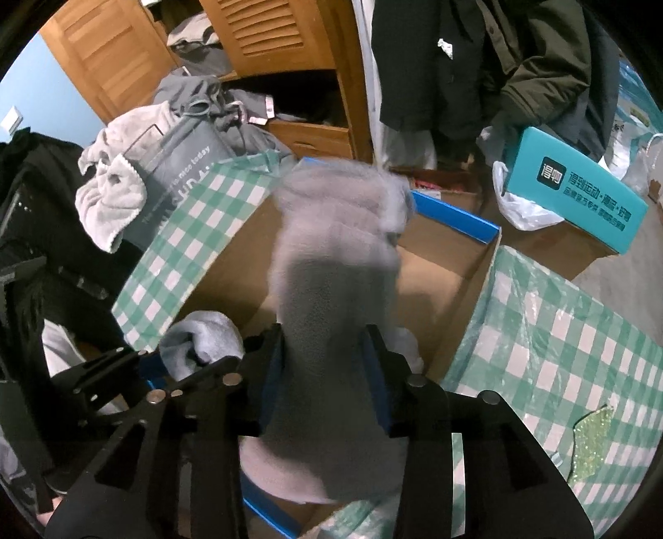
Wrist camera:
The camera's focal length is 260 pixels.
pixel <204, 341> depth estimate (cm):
16
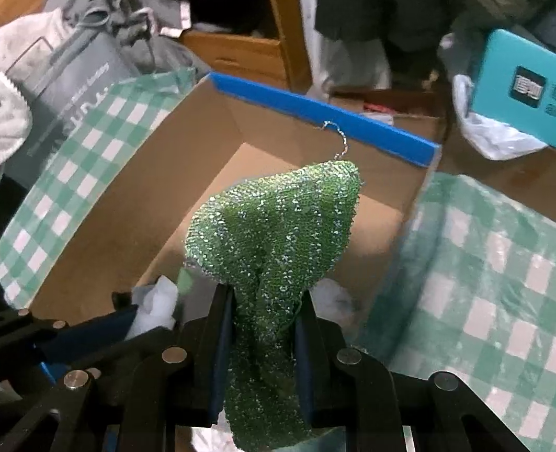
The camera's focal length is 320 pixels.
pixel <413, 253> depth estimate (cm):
28
